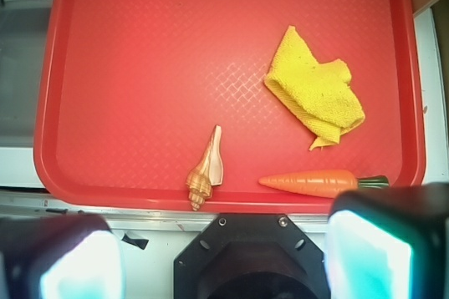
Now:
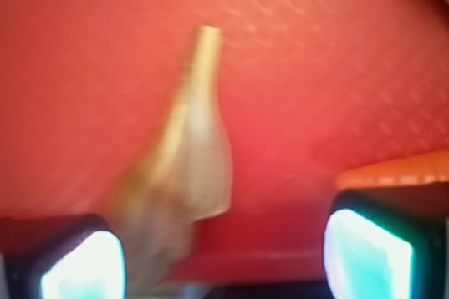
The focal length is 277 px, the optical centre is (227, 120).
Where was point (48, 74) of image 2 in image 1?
[161, 138]
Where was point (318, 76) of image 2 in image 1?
[254, 144]
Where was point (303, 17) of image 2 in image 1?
[249, 124]
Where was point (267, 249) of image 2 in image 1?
[233, 201]
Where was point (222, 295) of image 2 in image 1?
[217, 217]
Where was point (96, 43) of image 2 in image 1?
[179, 129]
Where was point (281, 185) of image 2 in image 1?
[240, 182]
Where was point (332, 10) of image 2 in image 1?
[259, 122]
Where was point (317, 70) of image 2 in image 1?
[254, 142]
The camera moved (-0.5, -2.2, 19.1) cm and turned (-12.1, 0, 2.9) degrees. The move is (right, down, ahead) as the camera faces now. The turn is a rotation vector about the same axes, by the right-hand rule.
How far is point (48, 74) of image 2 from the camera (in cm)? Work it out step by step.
Same point in image 1: (161, 138)
Lens distortion: too large to triangulate
Depth by eye: about 9.8 cm
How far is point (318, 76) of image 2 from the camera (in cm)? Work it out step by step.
Same point in image 1: (254, 144)
Lens distortion: small
Corrected for the turn = (254, 144) rotated by (12.1, 0, -2.9) degrees = (254, 84)
Disparity in x = 254 - 318 = -64 px
Pixels from centre = 254 - 227 = 27 px
Depth = (focal length * move right - pixels from centre * move ahead) / disparity = (277 * (-0.5) - 27 * 19.1) / (-64) = (-138.5 - 515.7) / (-64) = -654.2 / (-64) = 10.2 cm
